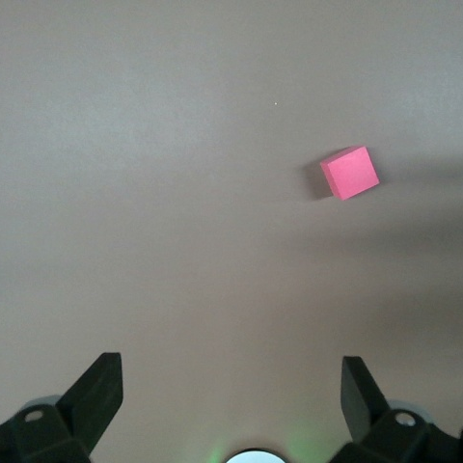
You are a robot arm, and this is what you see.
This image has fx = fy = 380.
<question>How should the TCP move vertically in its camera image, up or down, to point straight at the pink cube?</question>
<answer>Up.</answer>
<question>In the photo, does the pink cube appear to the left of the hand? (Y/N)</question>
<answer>N.</answer>
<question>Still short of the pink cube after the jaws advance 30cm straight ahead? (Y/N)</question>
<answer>Y.</answer>
